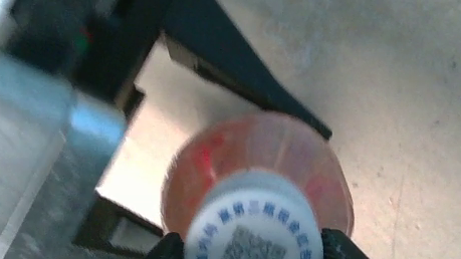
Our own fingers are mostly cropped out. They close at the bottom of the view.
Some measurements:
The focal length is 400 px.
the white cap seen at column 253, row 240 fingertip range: 1.1 cm
